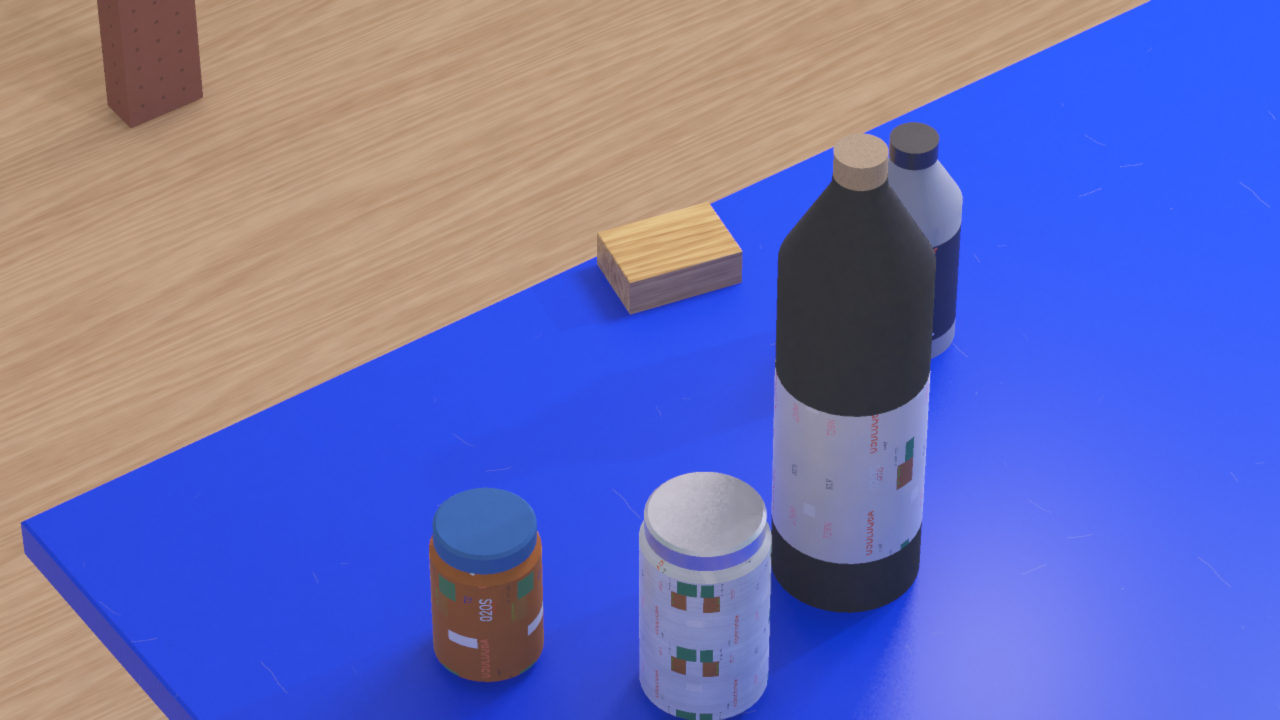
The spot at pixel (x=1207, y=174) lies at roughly 2.9 meters from the camera.
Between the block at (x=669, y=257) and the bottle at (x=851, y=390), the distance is 0.3 meters.
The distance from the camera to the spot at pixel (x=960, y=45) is 4.1 meters.
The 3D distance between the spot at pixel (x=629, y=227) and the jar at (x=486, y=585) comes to 0.4 meters.
